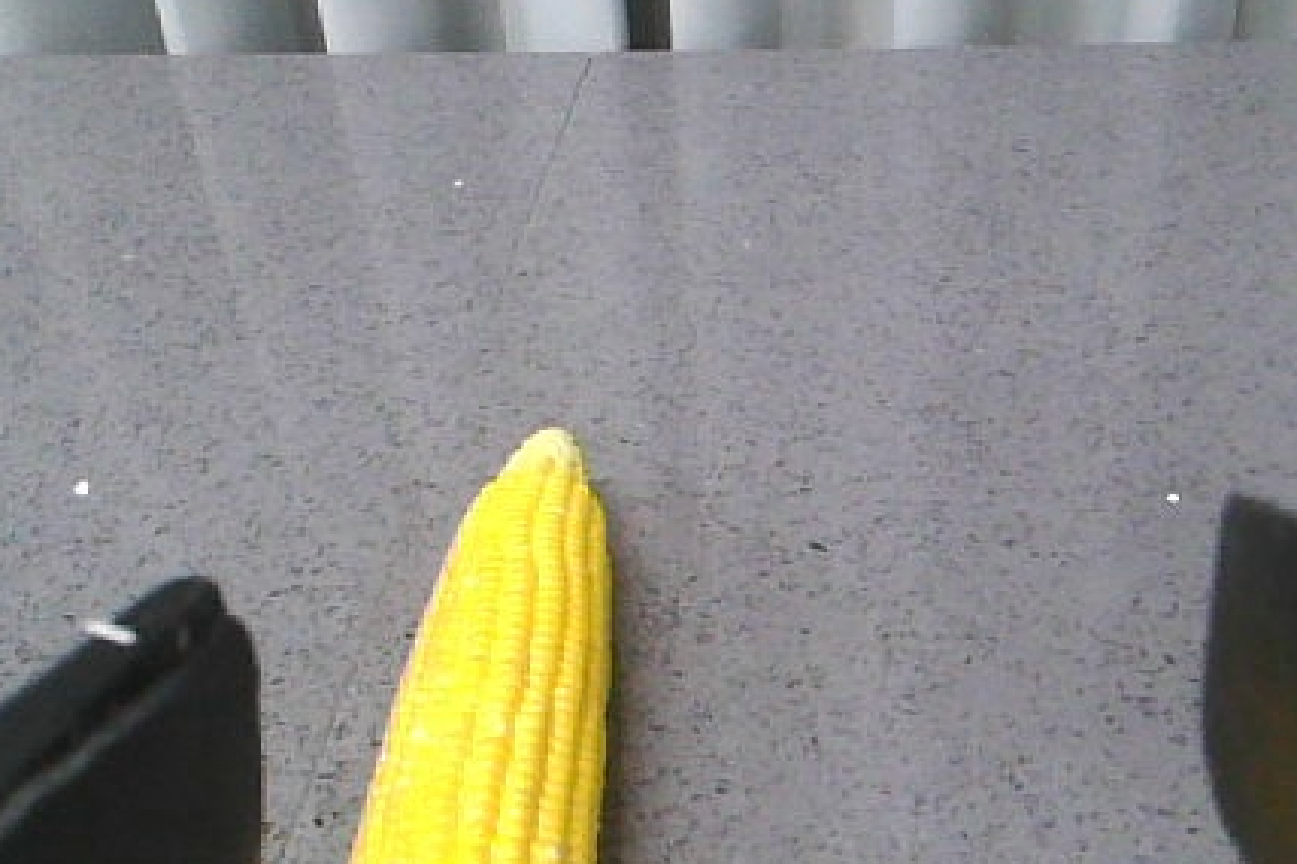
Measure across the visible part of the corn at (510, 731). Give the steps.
Physical size: about 4.9 cm
Endpoints: (388, 722), (606, 739)
Size in the image = sqrt((606 - 388)^2 + (739 - 722)^2) = 219 px
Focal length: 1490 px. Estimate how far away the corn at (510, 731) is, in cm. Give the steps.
Distance = focal length * physical size / size in the image = 1490 * 4.9 / 219 = 33.3 cm
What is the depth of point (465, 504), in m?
0.458
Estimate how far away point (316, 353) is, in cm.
53.3
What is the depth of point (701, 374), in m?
0.513
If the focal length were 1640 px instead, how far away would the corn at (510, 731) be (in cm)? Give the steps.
Distance = focal length * physical size / size in the image = 1640 * 4.9 / 219 = 36.7 cm
